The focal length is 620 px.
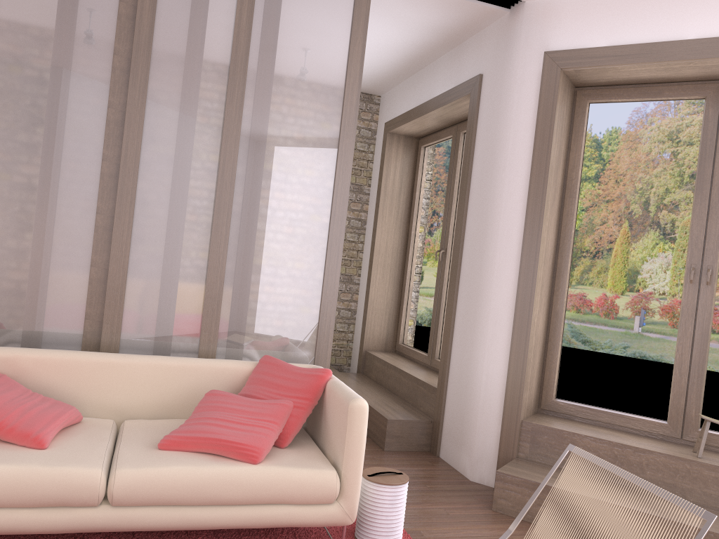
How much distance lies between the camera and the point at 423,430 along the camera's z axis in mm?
4749

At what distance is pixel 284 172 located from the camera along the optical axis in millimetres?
3742

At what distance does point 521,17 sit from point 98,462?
369cm

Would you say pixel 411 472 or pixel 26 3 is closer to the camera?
pixel 26 3

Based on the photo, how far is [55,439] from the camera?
9.13ft

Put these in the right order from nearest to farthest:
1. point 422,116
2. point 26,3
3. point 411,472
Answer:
point 26,3
point 411,472
point 422,116

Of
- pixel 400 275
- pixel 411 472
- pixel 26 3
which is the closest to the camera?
pixel 26 3

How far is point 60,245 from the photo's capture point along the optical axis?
347cm

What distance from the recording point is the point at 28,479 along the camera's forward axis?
2.42m

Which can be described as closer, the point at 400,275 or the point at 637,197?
the point at 637,197

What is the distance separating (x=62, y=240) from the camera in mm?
3473

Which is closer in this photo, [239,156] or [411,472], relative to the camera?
[239,156]

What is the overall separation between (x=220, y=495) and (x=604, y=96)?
11.4 ft

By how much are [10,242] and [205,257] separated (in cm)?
104

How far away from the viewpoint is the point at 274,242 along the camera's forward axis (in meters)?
3.74

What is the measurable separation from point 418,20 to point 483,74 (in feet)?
2.09

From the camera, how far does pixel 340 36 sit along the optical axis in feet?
12.5

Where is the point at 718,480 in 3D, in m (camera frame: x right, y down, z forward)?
(1.99, 1.17, 3.45)

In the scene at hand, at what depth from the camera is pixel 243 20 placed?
362 cm

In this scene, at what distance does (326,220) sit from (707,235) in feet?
7.73

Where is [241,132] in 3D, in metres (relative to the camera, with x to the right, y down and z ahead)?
(-0.69, -0.81, 3.66)

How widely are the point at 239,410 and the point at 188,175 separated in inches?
56.3

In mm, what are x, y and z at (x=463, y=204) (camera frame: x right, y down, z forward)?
(777, -487, 4673)
